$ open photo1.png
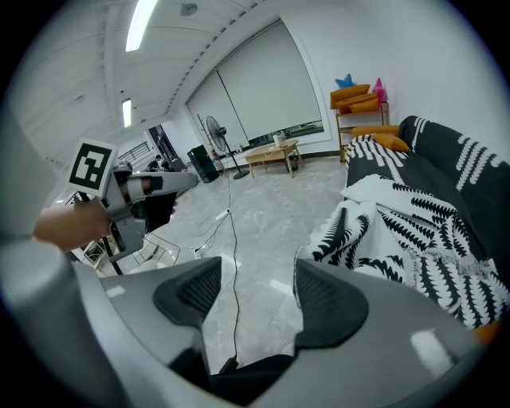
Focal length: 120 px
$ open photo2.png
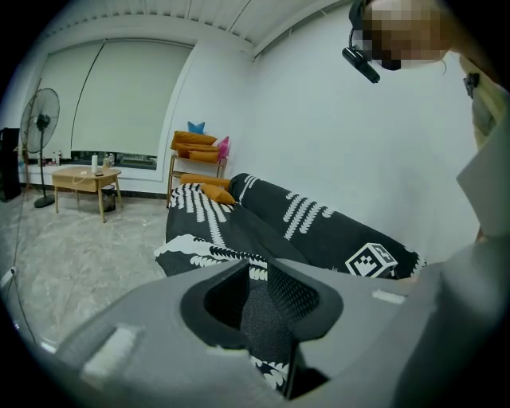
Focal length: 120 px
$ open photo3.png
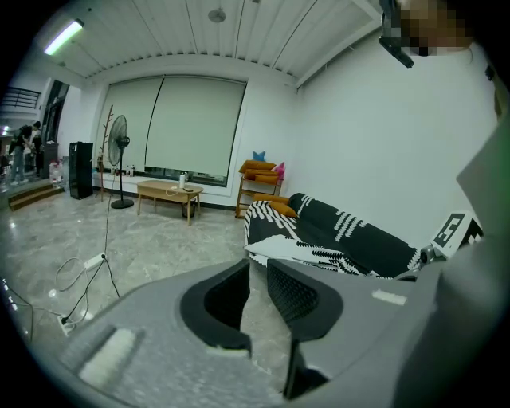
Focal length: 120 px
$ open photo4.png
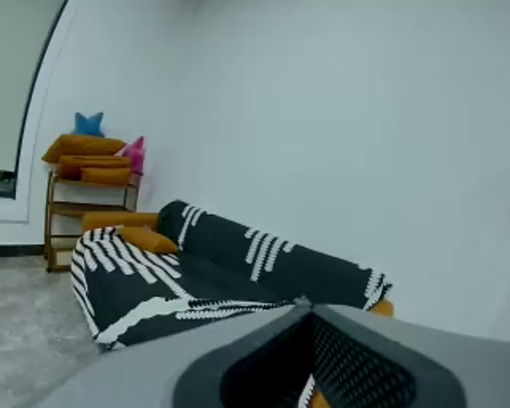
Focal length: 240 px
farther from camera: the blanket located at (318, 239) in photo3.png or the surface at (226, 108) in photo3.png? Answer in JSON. {"estimate": "surface at (226, 108) in photo3.png"}
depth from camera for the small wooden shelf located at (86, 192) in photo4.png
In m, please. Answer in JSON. {"estimate_m": 1.80}
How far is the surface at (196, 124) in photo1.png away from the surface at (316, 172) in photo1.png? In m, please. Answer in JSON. {"estimate_m": 3.61}
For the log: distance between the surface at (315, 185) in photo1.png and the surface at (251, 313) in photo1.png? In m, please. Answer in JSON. {"estimate_m": 1.33}
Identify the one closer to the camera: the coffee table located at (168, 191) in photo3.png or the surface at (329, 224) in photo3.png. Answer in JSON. {"estimate": "surface at (329, 224) in photo3.png"}
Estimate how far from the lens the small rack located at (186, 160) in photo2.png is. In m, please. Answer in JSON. {"estimate_m": 1.37}
